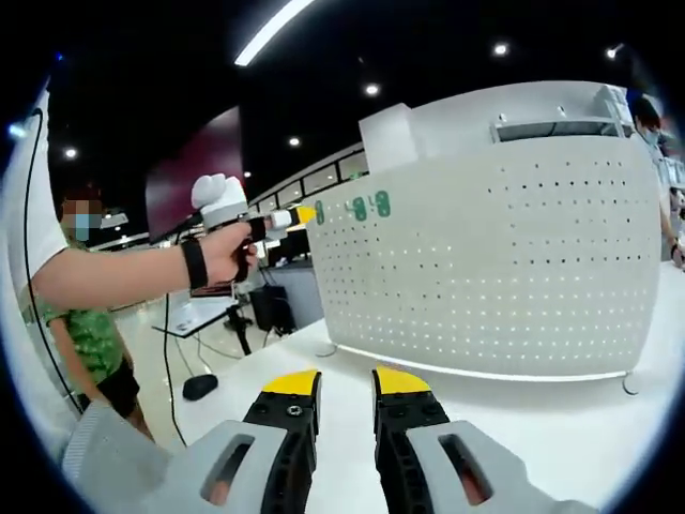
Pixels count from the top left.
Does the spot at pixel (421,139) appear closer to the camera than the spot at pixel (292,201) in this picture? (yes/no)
yes
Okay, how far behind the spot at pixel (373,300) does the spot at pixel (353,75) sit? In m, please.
1.66 metres
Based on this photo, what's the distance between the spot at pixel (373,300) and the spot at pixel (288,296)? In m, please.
2.29 metres
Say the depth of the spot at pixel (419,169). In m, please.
0.32 metres
